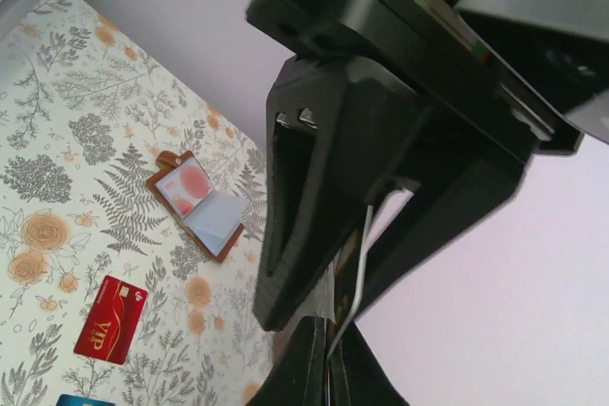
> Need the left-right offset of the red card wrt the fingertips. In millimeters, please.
239 left
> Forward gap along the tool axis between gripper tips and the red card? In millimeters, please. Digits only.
222
